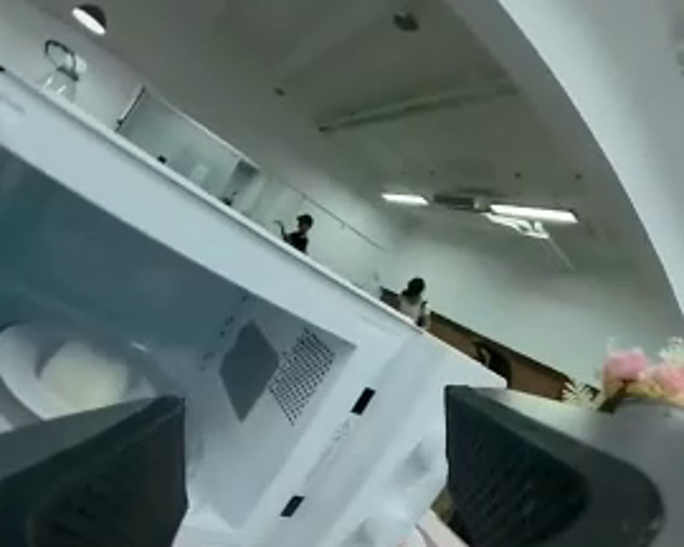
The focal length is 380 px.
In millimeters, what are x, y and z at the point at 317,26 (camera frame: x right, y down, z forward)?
(-236, -2695, 3643)

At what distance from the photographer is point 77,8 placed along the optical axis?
3439mm

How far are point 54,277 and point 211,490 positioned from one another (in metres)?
0.283

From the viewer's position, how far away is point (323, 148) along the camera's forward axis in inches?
229.27

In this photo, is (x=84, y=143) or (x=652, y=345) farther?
(x=652, y=345)

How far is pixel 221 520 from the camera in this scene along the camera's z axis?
273 mm

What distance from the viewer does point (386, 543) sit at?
0.941 feet

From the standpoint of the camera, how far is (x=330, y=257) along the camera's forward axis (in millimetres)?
6101

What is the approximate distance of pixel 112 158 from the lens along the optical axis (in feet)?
0.543

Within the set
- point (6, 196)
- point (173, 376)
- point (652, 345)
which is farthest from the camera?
point (652, 345)

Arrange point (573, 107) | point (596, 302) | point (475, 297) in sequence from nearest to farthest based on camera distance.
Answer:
point (573, 107)
point (596, 302)
point (475, 297)

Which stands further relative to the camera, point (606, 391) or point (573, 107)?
point (573, 107)

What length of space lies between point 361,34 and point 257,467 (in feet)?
13.559

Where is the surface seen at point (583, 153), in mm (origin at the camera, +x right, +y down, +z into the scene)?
(1187, -543, 1650)

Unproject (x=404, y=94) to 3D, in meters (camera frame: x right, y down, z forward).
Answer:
(0.766, -2.094, 4.202)

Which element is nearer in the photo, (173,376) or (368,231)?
(173,376)

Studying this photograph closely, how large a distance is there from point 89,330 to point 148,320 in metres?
0.070

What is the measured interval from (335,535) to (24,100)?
0.342m

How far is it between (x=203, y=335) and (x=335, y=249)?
5.671m

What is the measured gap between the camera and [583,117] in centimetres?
145.1

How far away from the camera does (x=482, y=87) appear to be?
10.794 feet

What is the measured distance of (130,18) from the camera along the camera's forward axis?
156.86 inches

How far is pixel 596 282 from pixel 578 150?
11.382 feet
